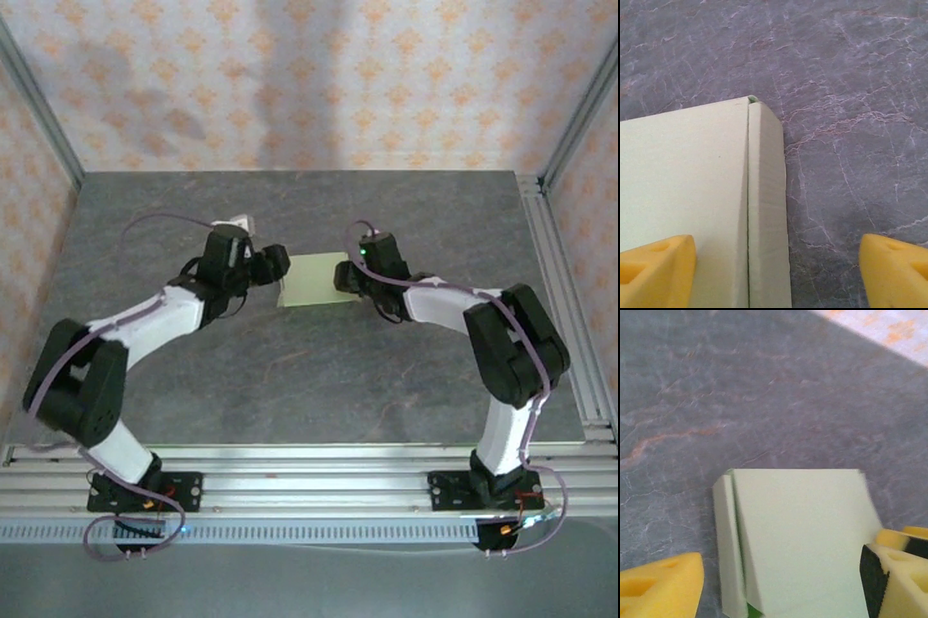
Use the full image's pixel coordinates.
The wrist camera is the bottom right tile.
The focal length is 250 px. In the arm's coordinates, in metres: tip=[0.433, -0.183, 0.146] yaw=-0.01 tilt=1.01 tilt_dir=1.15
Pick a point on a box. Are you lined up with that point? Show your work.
Box: pixel (799, 534)
Where the gripper would land if lowered vertically: (694, 570)
Gap right in the image ≈ 0.062 m
Gap up in the image ≈ 0.025 m
Image right, in the arm's axes = (cos(yaw), sin(yaw)) = (cos(-0.01), sin(-0.01)) = (1.000, -0.010)
Image up, in the arm's axes = (-sin(yaw), cos(yaw)) = (0.010, 1.000)
Move = gap right · image right + gap up · image up = 0.062 · (1.000, -0.010) + 0.025 · (0.010, 1.000) = (0.062, 0.024) m
Goal = tip + move = (0.433, -0.183) + (0.062, 0.024) = (0.495, -0.159) m
Distance to move = √(0.062² + 0.024²) = 0.066 m
Lined up (within 0.02 m)? 0.066 ≥ 0.02, so no
